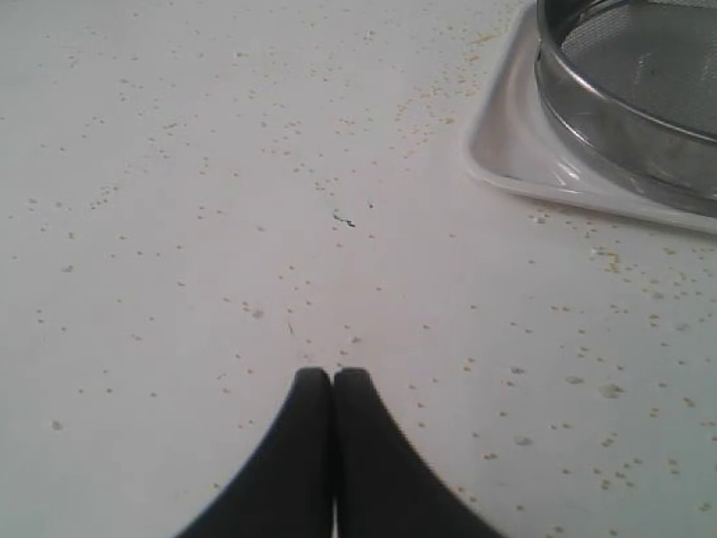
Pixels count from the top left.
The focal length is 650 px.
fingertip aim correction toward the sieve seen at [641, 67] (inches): right: 6.9, up: 1.4
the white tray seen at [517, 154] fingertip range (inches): 10.1
